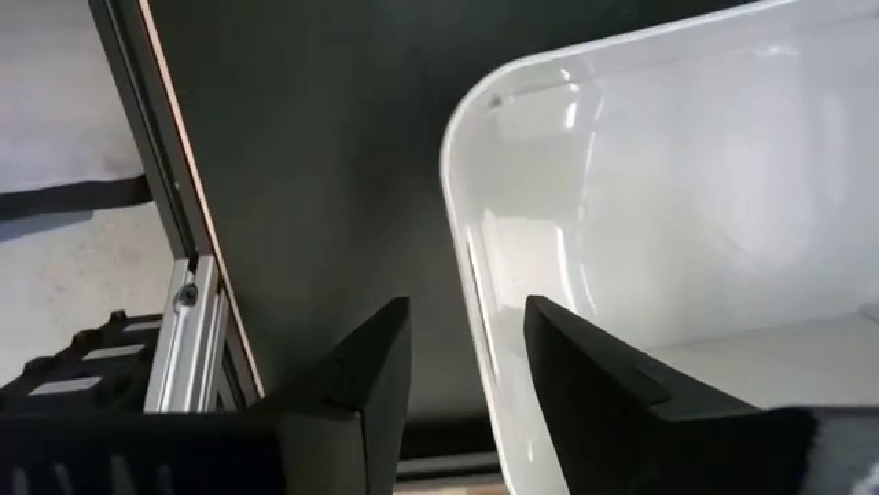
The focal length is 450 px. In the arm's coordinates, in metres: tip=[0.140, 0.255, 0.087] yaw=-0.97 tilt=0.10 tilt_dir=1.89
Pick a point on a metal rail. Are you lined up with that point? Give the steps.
Metal rail: at (192, 303)
Going straight down, the gripper lands at: (483, 218)
Error right in the picture ≈ -0.128 m
Error up in the picture ≈ -0.036 m
Picture right, in the arm's axes = (cos(yaw), sin(yaw)) = (cos(-0.97), sin(-0.97)) = (0.565, -0.825)
Picture up, in the arm's axes = (-sin(yaw), cos(yaw)) = (0.825, 0.565)
Move = error right · picture right + error up · picture up = -0.128 · (0.565, -0.825) + (-0.036) · (0.825, 0.565) = (-0.102, 0.085) m
Target = tip + move = (0.140, 0.255) + (-0.102, 0.085) = (0.038, 0.340) m
Length of the move = √((-0.102)² + 0.085²) = 0.133 m
Lined up (within 0.02 m)? 0.133 ≥ 0.02, so no
